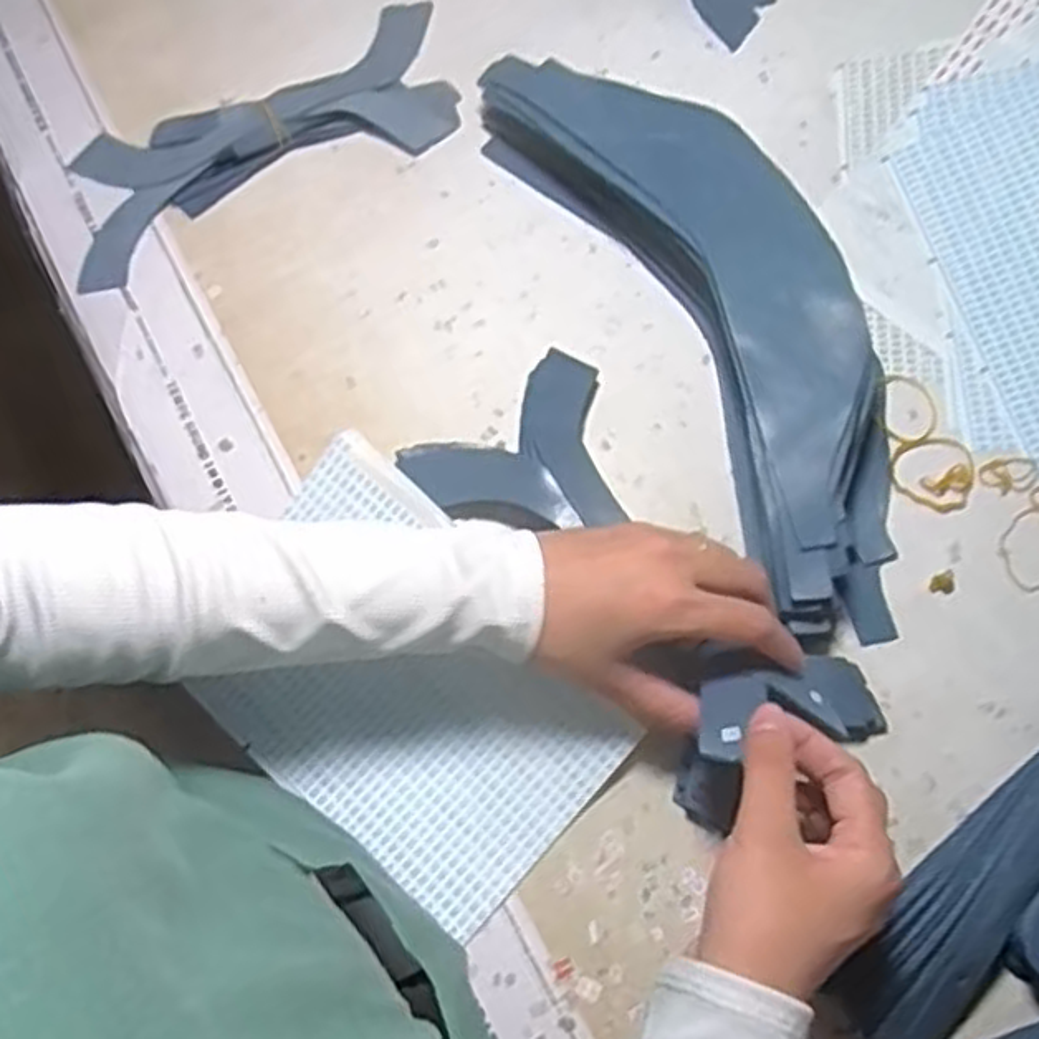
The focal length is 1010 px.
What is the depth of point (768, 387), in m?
0.49
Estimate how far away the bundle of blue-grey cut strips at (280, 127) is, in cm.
57.6
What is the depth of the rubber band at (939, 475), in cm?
51.4
